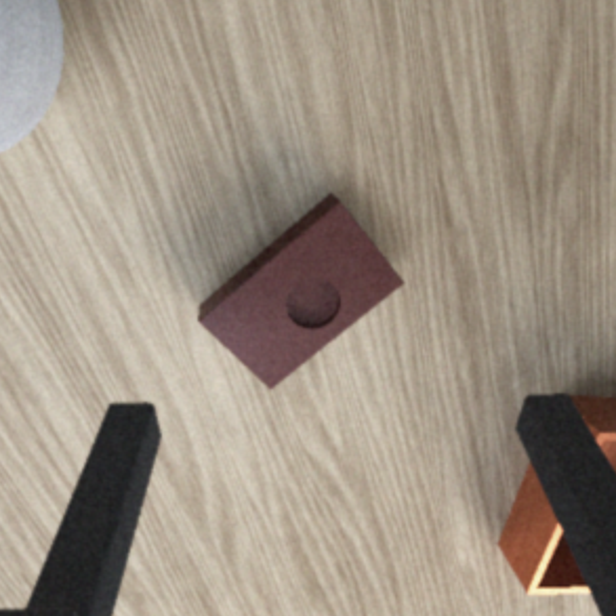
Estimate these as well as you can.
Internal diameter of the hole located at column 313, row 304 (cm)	1.9 centimeters
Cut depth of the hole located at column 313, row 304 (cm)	0.4 centimeters
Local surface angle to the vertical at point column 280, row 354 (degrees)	90 degrees
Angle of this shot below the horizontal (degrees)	66 degrees
